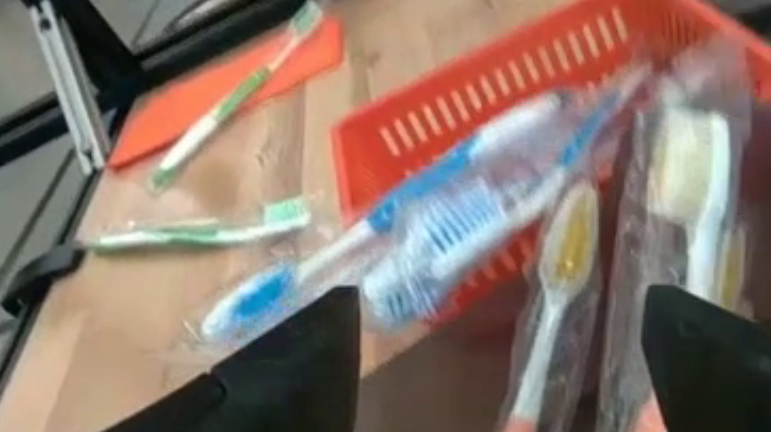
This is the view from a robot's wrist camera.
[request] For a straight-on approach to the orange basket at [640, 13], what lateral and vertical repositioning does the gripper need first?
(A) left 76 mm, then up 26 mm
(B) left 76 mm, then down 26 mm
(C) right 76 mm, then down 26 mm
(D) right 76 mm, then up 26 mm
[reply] (D)
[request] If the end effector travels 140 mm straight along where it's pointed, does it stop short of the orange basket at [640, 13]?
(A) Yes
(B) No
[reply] (A)
